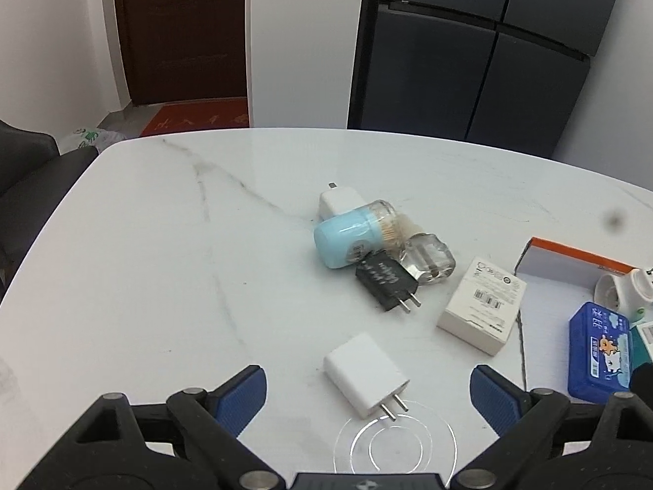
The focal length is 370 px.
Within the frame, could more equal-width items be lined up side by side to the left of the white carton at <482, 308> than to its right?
yes
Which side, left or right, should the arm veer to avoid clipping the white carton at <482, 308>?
left
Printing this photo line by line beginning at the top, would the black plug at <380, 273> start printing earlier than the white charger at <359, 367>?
yes
